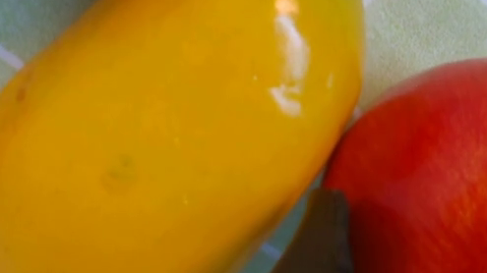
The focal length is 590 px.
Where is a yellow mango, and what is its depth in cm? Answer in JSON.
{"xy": [170, 122], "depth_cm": 10.8}
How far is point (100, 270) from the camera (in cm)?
11.1
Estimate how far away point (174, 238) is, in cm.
11.1
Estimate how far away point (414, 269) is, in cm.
10.7
